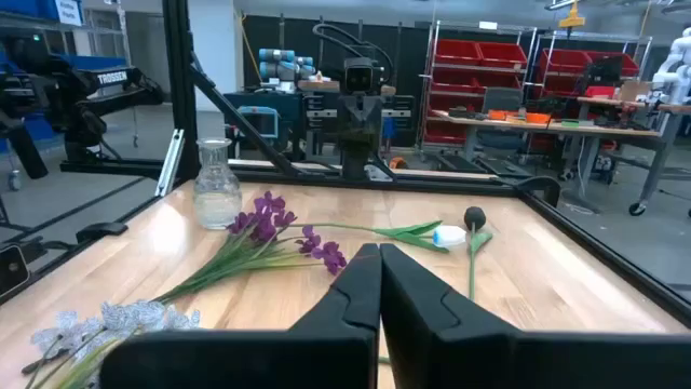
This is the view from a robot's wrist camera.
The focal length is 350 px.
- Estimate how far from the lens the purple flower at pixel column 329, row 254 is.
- approx. 0.437 metres
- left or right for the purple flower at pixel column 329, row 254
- left
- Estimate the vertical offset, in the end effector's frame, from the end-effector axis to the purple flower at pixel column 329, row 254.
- down: 0.166 metres
